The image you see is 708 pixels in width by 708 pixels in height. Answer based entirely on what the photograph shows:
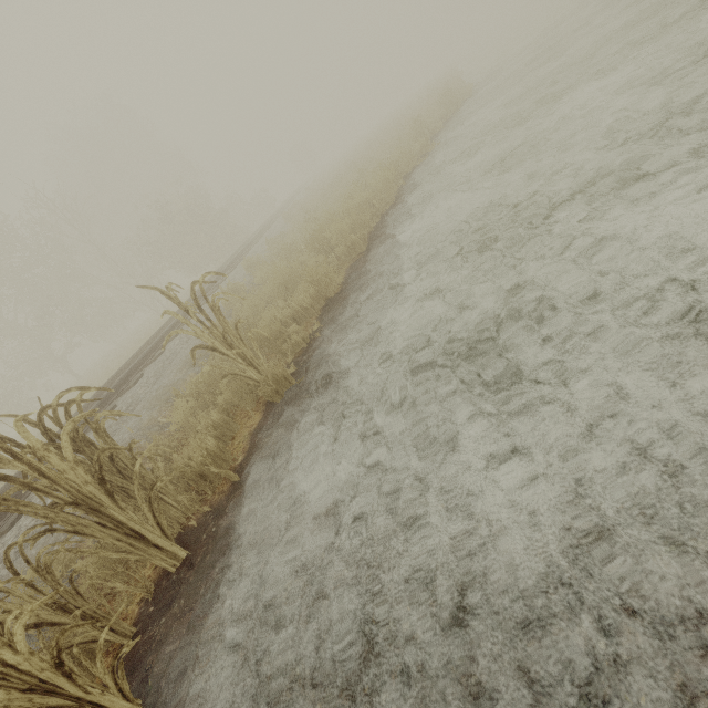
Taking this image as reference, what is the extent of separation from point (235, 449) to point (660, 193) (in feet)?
15.3

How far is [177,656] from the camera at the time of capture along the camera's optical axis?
2.31 m

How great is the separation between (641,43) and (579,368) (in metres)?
7.56

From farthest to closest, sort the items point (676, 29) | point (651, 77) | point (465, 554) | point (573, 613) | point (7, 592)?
point (676, 29), point (651, 77), point (7, 592), point (465, 554), point (573, 613)

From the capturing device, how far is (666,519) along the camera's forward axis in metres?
1.45

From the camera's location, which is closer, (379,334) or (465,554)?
(465,554)

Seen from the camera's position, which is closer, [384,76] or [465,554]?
[465,554]

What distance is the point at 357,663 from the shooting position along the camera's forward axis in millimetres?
1714

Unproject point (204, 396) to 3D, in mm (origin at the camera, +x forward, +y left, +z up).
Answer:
(4578, 1939, -551)

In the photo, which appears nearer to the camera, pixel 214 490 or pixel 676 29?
pixel 214 490

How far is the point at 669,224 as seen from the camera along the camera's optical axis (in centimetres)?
264

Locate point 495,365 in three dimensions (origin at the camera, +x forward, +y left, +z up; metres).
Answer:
(2.64, -1.05, -0.09)

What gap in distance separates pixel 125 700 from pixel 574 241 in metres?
4.64

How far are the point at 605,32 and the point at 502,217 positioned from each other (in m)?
7.94

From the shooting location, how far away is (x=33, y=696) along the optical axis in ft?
5.89

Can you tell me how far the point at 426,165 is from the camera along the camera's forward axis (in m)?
9.30

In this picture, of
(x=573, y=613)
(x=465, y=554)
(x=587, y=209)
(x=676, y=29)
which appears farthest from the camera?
(x=676, y=29)

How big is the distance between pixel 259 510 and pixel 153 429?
2763 millimetres

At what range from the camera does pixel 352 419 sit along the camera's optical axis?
317cm

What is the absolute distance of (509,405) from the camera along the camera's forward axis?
2.31m

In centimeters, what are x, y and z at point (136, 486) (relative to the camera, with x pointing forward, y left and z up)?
(285, 175, -106)

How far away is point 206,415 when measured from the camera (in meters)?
4.40
